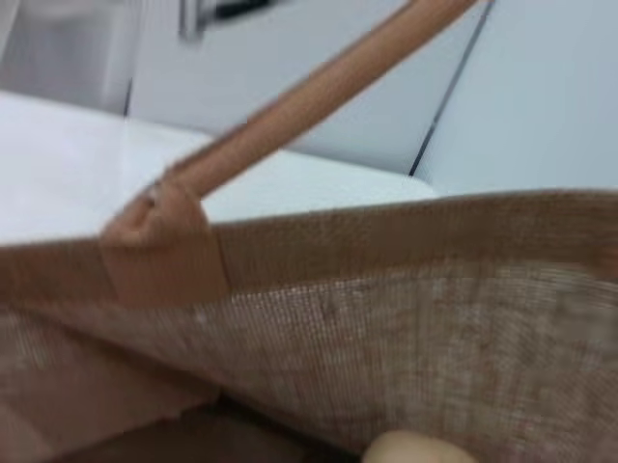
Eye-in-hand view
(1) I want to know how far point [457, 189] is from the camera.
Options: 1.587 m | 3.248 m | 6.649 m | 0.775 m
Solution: 0.775 m
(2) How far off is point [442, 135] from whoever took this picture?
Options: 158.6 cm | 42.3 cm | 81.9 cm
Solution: 81.9 cm
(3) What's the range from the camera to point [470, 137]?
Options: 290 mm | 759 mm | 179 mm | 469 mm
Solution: 759 mm
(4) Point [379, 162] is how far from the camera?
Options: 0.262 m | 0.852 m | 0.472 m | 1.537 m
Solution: 0.852 m
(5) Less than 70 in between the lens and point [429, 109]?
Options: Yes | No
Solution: Yes
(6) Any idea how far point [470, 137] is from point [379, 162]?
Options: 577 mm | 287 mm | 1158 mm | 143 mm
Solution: 143 mm
